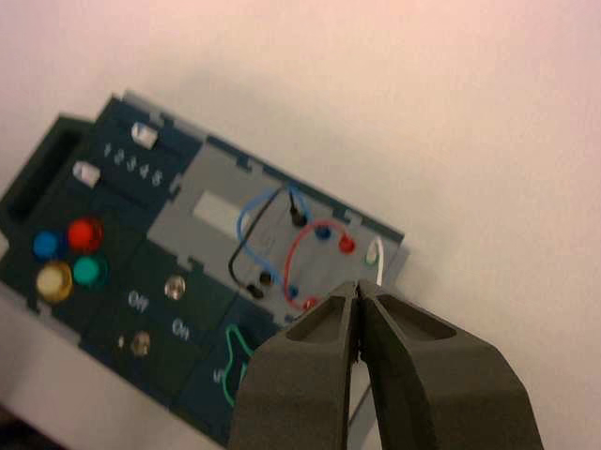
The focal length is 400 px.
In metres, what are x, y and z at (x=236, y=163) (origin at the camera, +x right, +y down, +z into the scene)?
(-0.057, -0.055, 0.365)

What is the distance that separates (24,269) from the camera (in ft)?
1.252

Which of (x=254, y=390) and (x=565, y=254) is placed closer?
(x=254, y=390)

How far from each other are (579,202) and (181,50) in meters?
0.488

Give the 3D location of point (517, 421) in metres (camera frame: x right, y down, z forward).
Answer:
(0.038, 0.034, 0.066)

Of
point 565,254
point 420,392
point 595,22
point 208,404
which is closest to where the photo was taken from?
point 420,392

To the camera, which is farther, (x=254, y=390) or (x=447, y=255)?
(x=447, y=255)

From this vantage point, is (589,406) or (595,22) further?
(595,22)

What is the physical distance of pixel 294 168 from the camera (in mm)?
447

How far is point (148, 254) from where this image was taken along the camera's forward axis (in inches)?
14.27

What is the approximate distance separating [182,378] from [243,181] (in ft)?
0.567

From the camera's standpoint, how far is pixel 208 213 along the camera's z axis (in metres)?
0.361

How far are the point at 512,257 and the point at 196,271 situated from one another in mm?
306

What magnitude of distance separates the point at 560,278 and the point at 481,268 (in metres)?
0.077

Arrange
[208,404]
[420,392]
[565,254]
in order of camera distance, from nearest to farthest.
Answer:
[420,392] < [208,404] < [565,254]

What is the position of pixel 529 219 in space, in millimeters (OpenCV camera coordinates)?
(236, -5, 392)

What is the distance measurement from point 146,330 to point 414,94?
1.189 ft

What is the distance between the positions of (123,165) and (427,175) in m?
0.302

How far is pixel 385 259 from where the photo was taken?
12.77 inches

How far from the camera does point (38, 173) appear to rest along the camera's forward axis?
40.1cm

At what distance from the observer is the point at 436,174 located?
41.8 centimetres

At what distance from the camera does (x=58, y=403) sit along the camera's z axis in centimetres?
44.3

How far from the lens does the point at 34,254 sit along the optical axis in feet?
1.247
